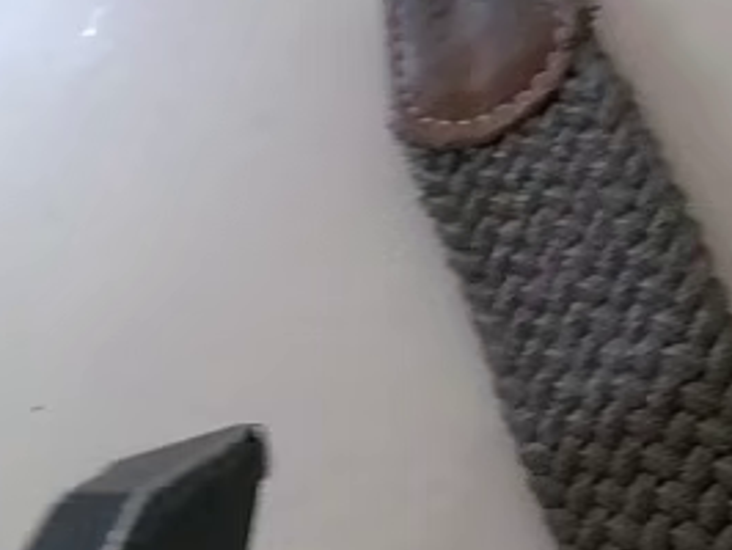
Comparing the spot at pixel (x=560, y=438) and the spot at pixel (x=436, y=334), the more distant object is the spot at pixel (x=436, y=334).
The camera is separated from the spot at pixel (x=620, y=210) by six inches.
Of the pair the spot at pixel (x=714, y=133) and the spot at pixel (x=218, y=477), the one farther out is the spot at pixel (x=714, y=133).
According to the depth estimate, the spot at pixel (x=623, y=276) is six inches from the camera.
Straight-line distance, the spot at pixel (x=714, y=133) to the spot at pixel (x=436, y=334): two inches.
